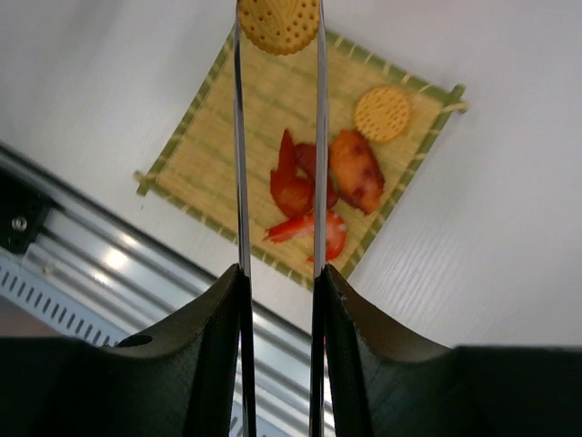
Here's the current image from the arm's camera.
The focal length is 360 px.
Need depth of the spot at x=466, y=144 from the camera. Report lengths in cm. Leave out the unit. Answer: 31.8
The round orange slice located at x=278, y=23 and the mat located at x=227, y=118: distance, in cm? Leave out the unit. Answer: 15.2
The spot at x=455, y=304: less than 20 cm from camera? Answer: No
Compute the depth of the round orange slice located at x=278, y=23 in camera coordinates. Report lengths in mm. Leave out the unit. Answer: 195
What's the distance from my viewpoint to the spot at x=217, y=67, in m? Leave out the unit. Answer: 0.333
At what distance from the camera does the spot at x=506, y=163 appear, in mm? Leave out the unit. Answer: 315
